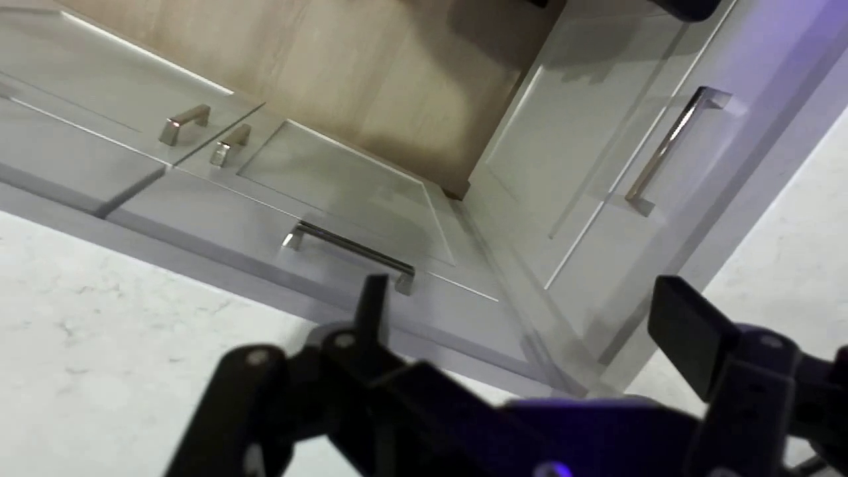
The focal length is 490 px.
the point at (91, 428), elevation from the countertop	0 cm
